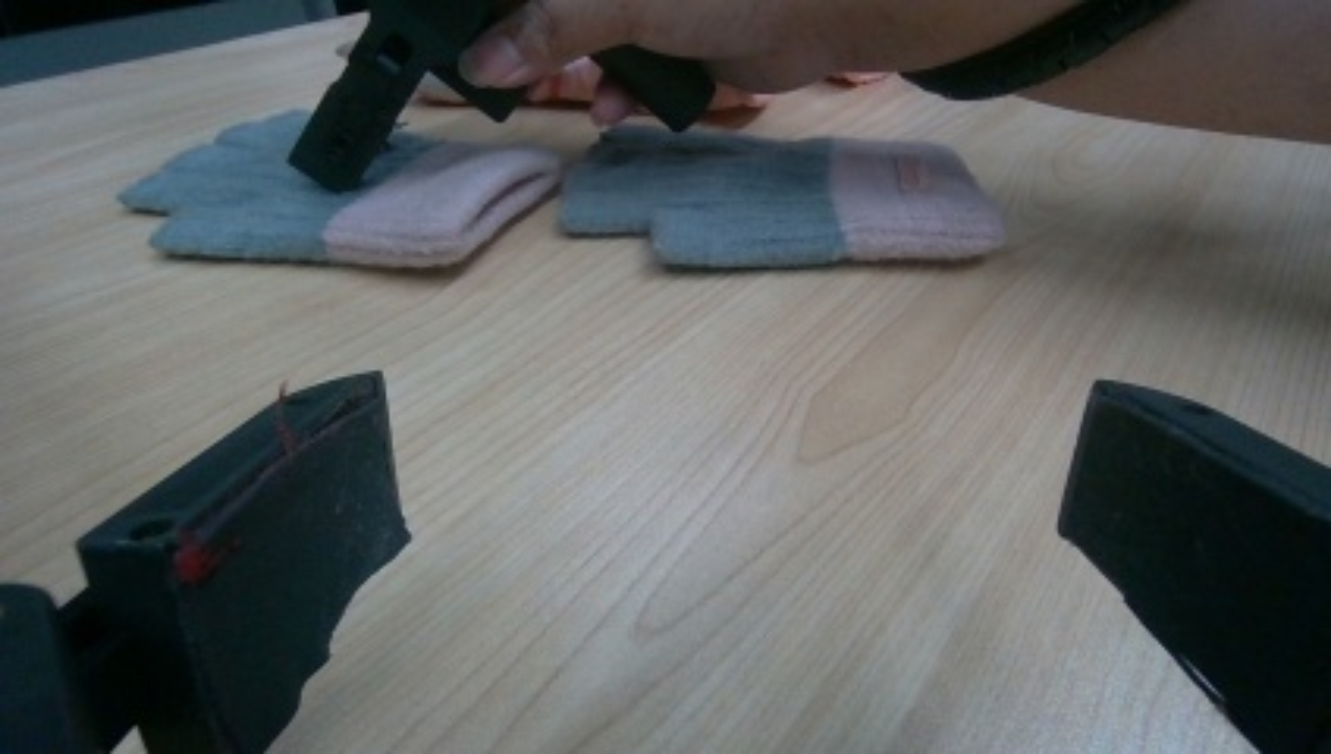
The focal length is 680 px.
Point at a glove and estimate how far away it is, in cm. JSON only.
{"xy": [447, 190], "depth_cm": 23.7}
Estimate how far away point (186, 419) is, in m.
0.178
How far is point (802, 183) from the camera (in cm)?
25.6
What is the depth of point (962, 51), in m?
0.226
